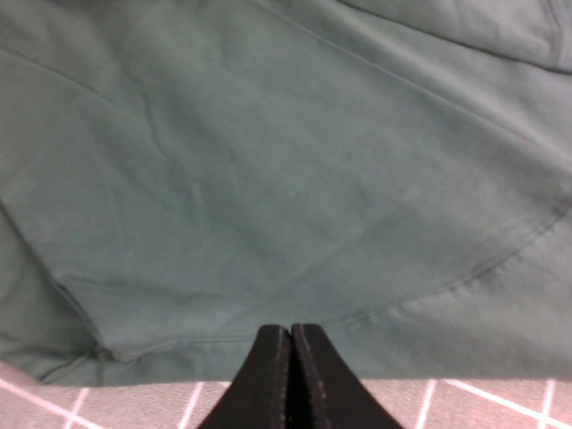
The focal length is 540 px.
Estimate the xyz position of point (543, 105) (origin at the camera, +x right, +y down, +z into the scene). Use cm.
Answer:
(13.6, -5.8, 29.2)

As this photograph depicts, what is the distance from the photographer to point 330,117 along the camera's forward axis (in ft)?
0.958

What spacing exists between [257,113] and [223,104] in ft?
0.064

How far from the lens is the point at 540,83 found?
0.297m

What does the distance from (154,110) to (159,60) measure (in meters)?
0.032

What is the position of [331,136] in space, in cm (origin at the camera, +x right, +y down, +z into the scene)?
(2.4, -4.2, 28.8)

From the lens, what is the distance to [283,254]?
0.871ft

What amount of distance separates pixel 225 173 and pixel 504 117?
15.0 cm

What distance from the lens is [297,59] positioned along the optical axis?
12.01 inches

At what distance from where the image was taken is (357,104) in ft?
0.965

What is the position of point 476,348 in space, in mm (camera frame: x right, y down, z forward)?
(90, 63, 258)

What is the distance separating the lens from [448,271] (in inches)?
10.51

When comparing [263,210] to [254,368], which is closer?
[254,368]

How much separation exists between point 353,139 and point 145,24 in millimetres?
139

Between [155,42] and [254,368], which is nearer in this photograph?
[254,368]

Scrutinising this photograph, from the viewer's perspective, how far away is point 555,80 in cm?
29.8

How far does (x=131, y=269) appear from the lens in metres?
0.264

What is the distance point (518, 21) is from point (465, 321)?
0.173 metres

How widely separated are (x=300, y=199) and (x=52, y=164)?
13.4 centimetres

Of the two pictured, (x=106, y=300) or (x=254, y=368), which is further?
(x=106, y=300)

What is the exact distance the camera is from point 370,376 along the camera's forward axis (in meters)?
0.255
